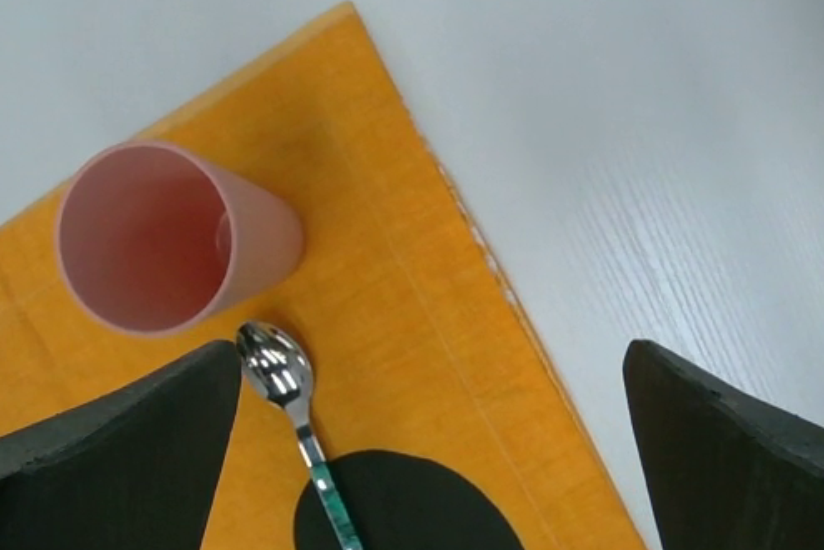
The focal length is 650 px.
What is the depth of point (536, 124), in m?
0.390
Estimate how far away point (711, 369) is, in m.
0.382
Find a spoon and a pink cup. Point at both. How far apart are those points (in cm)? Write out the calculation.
Spoon: pixel (277, 367), depth ≈ 38.9 cm
Pink cup: pixel (167, 239), depth ≈ 36.1 cm
Difference across the image ≈ 9.3 cm
Depth difference = 38.9 − 36.1 = 2.8 cm
Distance = √(difference across the image² + depth difference²) = √(9.3² + 2.8²) = 9.7 cm
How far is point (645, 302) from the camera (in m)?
0.385
